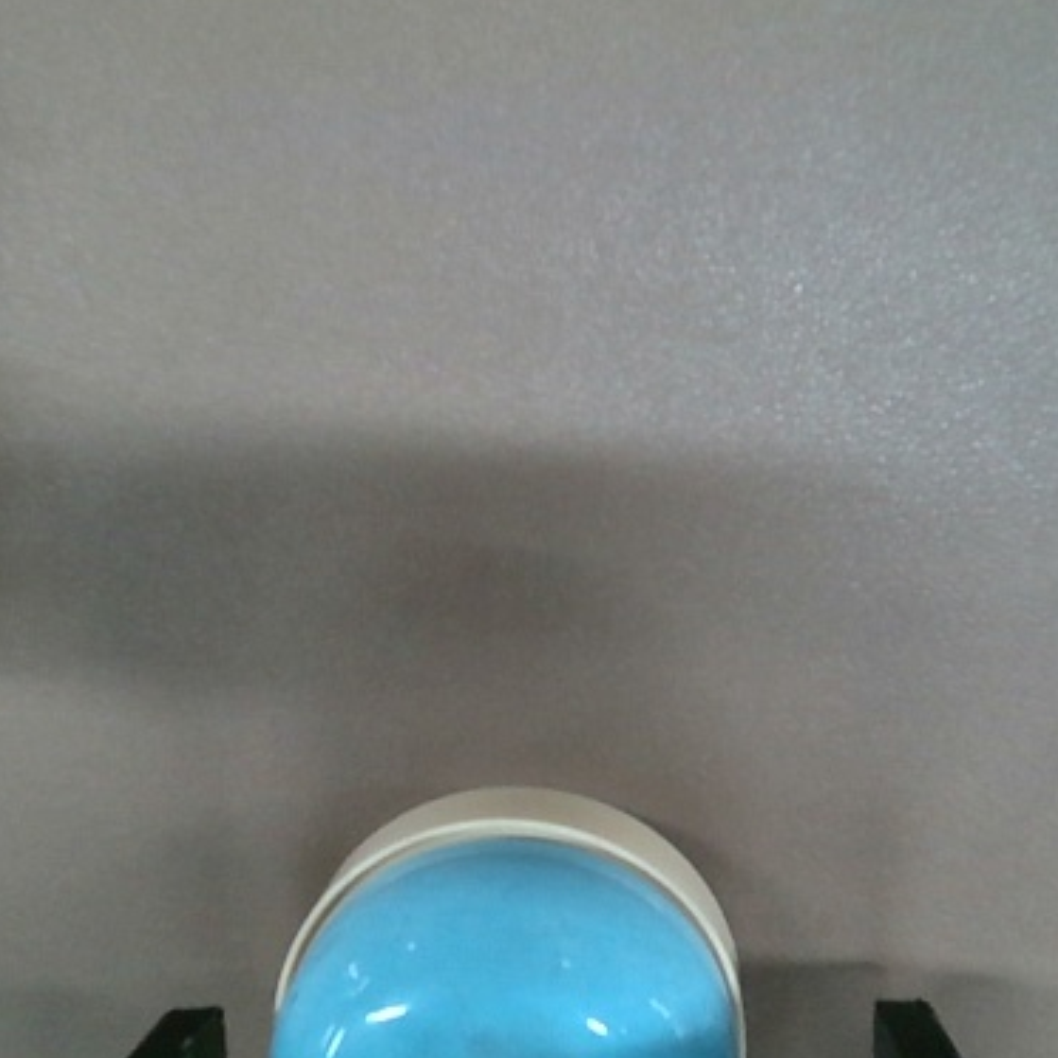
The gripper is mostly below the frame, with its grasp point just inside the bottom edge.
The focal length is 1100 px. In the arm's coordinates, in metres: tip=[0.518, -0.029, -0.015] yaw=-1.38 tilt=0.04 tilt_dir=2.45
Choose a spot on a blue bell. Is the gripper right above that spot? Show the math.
Blue bell: at (509, 1036)
Going straight down, the gripper lands at: (549, 1025)
Error right in the picture: about 0.000 m
Error up in the picture: about 0.020 m
Picture right, in the arm's axes = (cos(yaw), sin(yaw)) = (cos(-1.38), sin(-1.38)) = (0.190, -0.982)
Picture up, in the arm's axes = (-sin(yaw), cos(yaw)) = (0.982, 0.190)
Move = error right * picture right + error up * picture up = 0.000 * (0.190, -0.982) + 0.020 * (0.982, 0.190) = (0.020, 0.004) m
New position = tip + move = (0.518, -0.029) + (0.020, 0.004) = (0.538, -0.025) m
Distance to move = sqrt(0.020^2 + 0.004^2) = 0.02040 m
Lined up (within 0.02 m)? 0.02040 >= 0.02, so no
